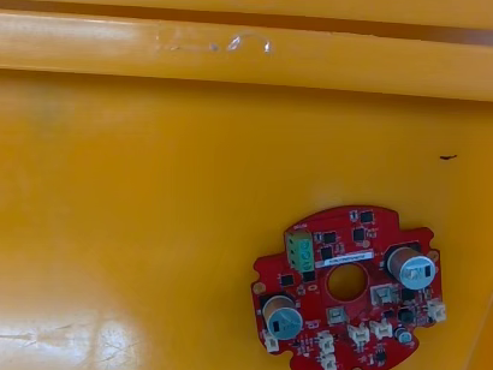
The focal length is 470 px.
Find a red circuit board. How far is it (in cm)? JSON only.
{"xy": [380, 233], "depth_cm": 22.2}
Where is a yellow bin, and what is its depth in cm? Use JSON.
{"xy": [112, 105], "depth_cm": 19.8}
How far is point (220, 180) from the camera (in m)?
0.21
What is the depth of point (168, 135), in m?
0.20
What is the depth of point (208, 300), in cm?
23.8
